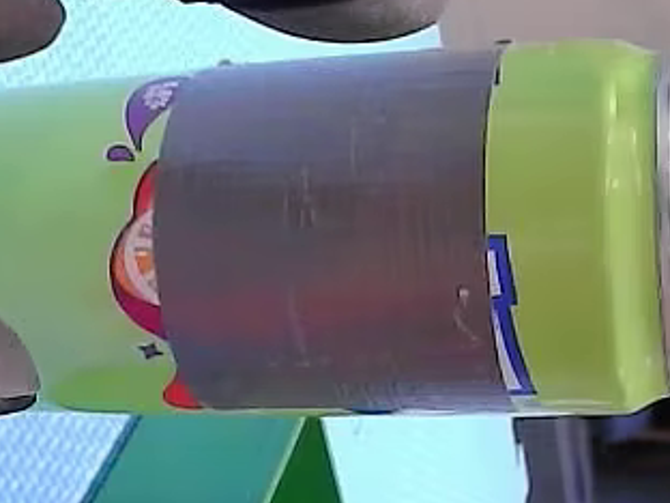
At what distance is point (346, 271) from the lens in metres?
0.202

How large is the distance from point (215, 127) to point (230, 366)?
0.035 meters

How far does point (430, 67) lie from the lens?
0.212 m

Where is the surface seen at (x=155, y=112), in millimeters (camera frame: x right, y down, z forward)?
(-27, -21, 218)

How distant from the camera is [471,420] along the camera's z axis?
2.203 ft

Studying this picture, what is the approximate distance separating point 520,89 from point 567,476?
2.867 m

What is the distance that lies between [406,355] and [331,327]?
0.037 feet

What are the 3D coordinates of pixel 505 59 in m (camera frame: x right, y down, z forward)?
(0.025, -0.028, 0.210)

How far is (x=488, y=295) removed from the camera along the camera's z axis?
7.77 inches

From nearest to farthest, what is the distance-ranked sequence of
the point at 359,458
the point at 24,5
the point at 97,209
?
1. the point at 24,5
2. the point at 97,209
3. the point at 359,458

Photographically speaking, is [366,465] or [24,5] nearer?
[24,5]

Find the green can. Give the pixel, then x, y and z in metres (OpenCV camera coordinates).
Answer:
(340, 235), at (0.001, -0.002, 0.202)

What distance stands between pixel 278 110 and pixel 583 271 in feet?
0.167

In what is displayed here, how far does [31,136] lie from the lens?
0.224m

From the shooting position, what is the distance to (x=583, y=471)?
9.943ft

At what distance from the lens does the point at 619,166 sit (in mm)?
193

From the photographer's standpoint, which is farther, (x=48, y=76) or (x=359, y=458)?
(x=359, y=458)

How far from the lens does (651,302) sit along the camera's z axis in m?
0.194
